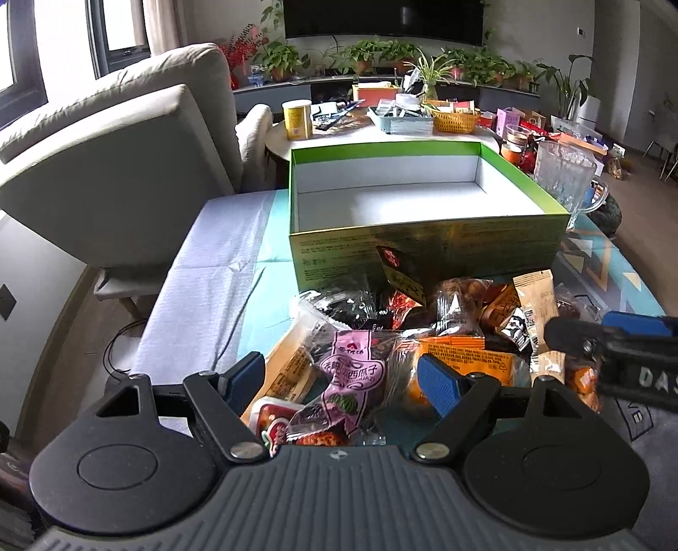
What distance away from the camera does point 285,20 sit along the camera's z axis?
5.726 ft

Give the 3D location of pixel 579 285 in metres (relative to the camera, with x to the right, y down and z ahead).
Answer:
(0.267, 0.001, 0.279)

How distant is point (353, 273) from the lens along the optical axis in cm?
27.1

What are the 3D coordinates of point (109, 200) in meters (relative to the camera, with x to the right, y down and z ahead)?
(-0.475, -0.174, 0.518)

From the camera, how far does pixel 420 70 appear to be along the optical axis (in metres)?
1.027

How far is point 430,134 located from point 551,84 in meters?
2.536

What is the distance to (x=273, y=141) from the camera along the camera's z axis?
898mm

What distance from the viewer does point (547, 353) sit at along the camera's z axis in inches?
7.56

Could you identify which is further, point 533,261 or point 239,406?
point 533,261

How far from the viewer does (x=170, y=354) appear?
9.61 inches

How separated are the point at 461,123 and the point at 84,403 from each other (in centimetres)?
150.6

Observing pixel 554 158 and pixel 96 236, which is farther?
pixel 96 236

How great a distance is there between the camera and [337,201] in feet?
1.341

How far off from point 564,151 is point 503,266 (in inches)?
9.06

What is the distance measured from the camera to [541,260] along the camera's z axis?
290 mm

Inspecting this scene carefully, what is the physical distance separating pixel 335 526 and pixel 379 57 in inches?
101.43

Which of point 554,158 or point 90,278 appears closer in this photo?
point 554,158
